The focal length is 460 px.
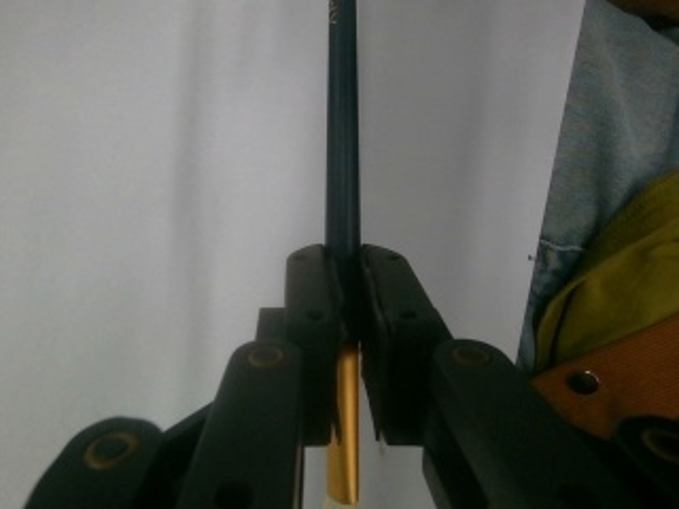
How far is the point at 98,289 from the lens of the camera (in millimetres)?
150

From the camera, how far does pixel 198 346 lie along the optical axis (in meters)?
0.157

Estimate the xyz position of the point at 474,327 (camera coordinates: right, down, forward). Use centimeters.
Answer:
(5.1, 2.8, 18.0)

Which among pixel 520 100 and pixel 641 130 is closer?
pixel 520 100

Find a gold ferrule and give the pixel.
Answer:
[340,446]

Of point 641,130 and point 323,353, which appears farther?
point 641,130

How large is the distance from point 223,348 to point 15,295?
0.235 feet

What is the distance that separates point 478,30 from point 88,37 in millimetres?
144

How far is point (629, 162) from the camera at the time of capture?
25.0 centimetres

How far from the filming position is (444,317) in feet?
0.583

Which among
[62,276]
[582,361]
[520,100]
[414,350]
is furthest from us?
[582,361]

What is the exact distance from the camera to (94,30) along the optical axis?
150mm

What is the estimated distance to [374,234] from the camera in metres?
0.172

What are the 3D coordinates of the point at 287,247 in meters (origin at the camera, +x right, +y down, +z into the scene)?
(-0.019, -0.003, 0.165)

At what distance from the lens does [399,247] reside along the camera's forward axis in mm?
174

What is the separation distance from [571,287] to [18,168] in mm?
257

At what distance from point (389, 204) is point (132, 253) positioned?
9.4 cm

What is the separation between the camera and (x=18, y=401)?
0.471 ft
